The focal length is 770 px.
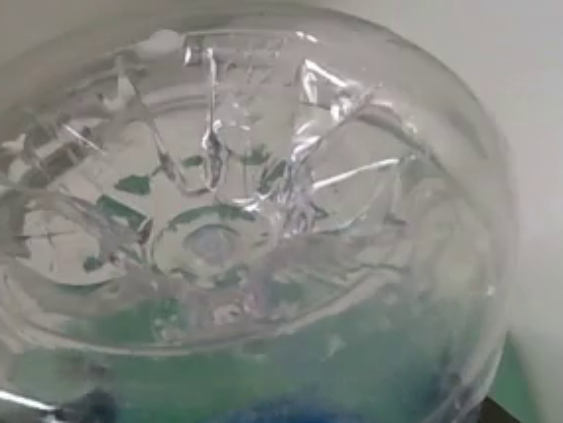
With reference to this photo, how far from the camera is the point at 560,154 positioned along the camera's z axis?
19.82 inches

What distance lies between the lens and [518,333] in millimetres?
507

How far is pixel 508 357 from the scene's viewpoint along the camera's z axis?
1.617ft

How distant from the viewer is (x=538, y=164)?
1.685 ft

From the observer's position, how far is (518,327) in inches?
19.98

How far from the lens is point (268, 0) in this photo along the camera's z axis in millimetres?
712

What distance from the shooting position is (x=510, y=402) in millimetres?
470
